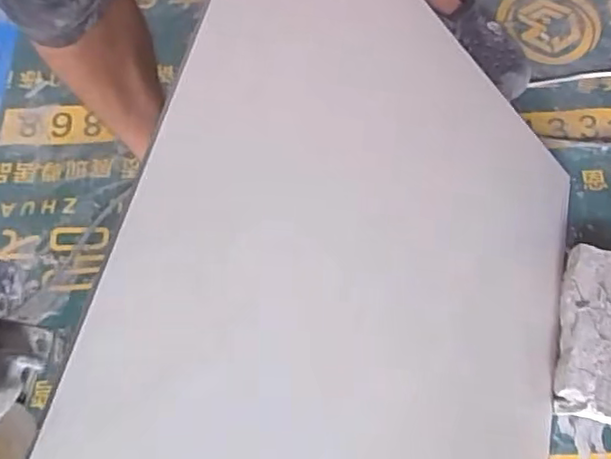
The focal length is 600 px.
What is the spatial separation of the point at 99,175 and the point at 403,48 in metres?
0.488

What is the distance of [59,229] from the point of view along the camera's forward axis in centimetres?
90.5

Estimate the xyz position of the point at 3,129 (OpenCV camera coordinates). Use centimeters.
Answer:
(-45.8, -15.5, 98.2)

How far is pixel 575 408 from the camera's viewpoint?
0.699m

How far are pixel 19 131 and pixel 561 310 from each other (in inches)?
33.27

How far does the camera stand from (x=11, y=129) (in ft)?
3.212

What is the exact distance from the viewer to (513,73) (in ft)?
2.817

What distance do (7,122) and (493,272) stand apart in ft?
2.533

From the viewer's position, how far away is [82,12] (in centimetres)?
54.9

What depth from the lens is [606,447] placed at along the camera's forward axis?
0.707 metres

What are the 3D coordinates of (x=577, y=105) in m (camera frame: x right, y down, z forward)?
(0.430, -0.195, 0.887)

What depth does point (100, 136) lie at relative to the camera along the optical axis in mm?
955

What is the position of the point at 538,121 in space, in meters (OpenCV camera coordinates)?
(0.367, -0.169, 0.890)

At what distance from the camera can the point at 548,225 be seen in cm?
79.2

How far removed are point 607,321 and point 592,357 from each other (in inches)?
2.06

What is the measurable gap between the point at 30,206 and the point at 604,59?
90.6 cm

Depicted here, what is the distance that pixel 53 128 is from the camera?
38.24 inches
